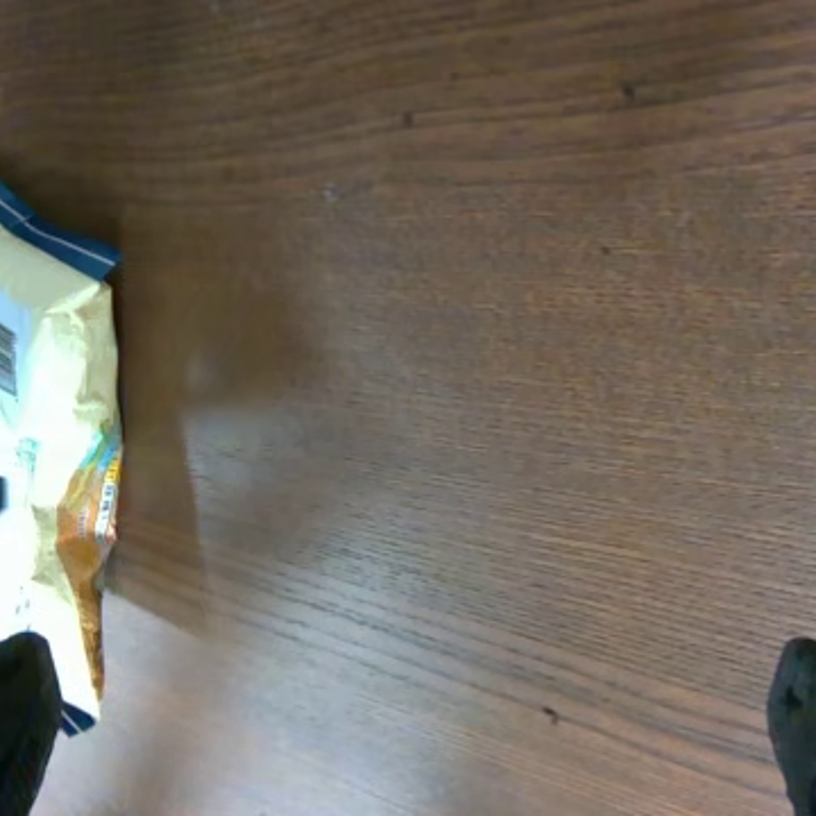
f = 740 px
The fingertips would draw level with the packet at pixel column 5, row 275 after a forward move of 19.6 cm.
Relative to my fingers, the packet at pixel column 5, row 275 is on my left.
